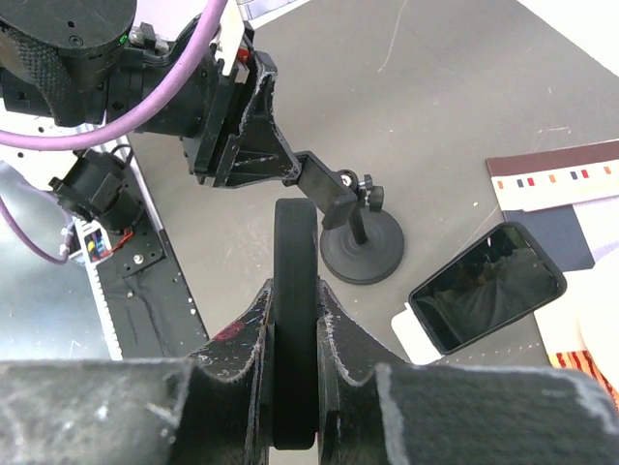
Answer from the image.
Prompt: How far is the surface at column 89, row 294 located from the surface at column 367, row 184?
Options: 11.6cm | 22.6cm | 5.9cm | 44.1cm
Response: 44.1cm

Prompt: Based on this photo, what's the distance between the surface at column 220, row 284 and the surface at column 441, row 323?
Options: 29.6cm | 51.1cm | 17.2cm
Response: 29.6cm

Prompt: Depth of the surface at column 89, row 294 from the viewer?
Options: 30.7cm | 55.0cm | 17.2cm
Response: 55.0cm

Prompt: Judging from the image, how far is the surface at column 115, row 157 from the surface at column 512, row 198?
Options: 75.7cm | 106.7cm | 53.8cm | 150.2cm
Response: 53.8cm

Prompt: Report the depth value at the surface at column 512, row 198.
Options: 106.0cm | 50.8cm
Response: 50.8cm

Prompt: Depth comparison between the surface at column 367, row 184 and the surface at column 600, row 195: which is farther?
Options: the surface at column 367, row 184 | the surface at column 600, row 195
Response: the surface at column 600, row 195

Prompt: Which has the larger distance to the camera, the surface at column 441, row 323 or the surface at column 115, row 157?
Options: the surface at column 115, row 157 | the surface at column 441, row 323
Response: the surface at column 115, row 157

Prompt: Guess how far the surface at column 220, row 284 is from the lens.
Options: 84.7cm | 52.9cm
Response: 52.9cm

